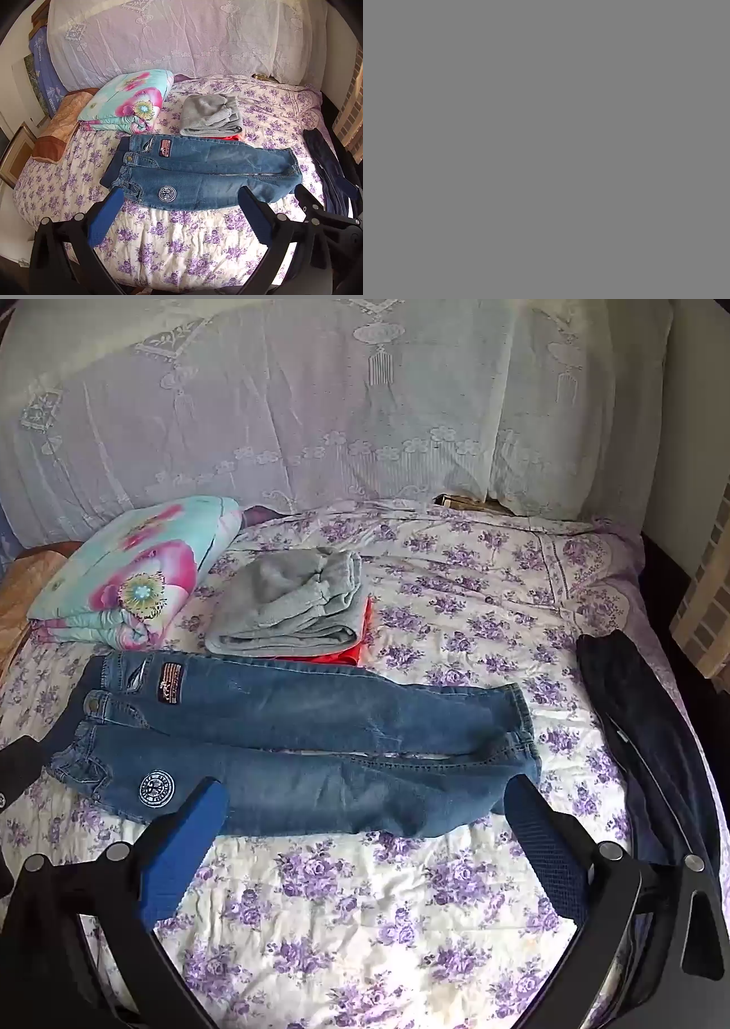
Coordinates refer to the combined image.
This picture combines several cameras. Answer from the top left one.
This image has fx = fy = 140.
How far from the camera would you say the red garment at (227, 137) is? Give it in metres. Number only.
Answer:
0.508
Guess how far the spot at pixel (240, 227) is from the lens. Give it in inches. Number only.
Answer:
12.6
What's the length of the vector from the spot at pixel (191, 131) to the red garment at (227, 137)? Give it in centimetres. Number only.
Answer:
13.9
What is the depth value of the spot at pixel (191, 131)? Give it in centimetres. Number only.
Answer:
51.0
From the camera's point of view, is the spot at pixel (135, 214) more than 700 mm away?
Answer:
No
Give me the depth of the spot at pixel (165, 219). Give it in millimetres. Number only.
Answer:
362
